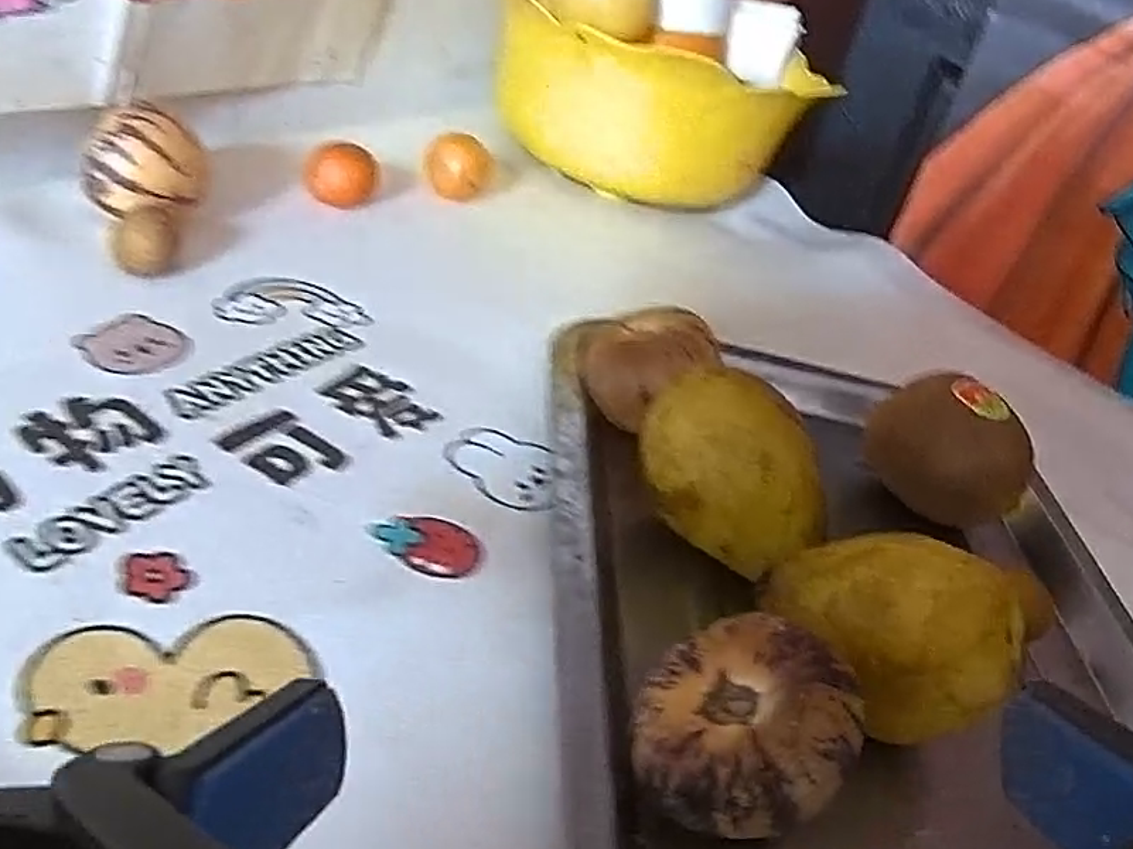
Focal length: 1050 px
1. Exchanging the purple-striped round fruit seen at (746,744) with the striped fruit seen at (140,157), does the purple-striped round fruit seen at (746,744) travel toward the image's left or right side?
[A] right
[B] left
B
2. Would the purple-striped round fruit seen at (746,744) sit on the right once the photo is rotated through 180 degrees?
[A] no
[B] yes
A
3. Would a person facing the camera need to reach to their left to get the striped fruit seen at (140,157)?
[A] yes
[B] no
B
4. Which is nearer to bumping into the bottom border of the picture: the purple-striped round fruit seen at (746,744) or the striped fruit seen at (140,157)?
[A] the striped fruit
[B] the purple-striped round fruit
B
